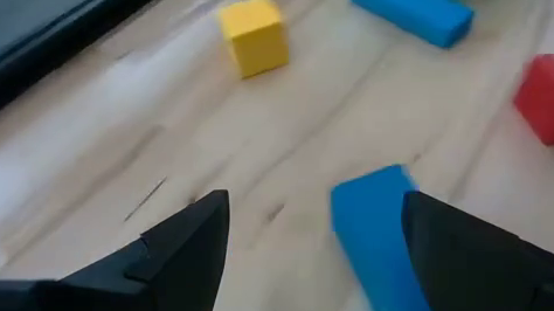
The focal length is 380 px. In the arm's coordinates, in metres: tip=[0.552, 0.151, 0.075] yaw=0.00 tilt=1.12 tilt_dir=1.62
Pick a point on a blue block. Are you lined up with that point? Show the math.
Blue block: at (379, 248)
Where the gripper would land if it went straight down: (322, 287)
Offset right in the picture ≈ 0.020 m
Offset up in the picture ≈ 0.001 m
Picture right, in the arm's axes = (cos(yaw), sin(yaw)) = (cos(0.00), sin(0.00)) = (1.000, 0.000)
Picture up, in the arm's axes = (-sin(yaw), cos(yaw)) = (0.000, 1.000)
Move = offset right × picture right + offset up × picture up = 0.020 × (1.000, 0.000) + 0.001 × (0.000, 1.000) = (0.020, 0.001) m
Goal = tip + move = (0.552, 0.151) + (0.020, 0.001) = (0.572, 0.152) m
Length of the move = √(0.020² + 0.001²) = 0.02002 m
Lined up (within 0.02 m)? 0.02002 ≥ 0.02, so no
